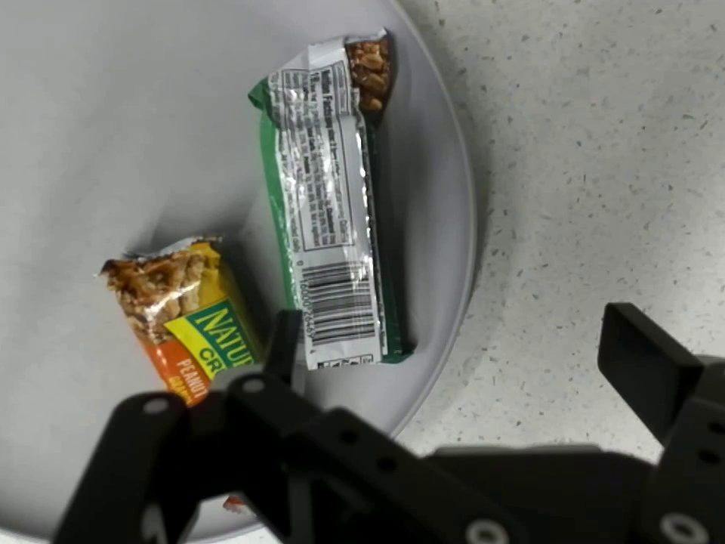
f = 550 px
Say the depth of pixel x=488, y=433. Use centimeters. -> 27 centimeters.
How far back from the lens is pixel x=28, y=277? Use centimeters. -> 21 centimeters.
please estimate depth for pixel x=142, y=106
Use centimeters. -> 20 centimeters.
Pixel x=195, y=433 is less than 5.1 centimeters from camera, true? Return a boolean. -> False
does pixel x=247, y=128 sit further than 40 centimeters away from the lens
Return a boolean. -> False
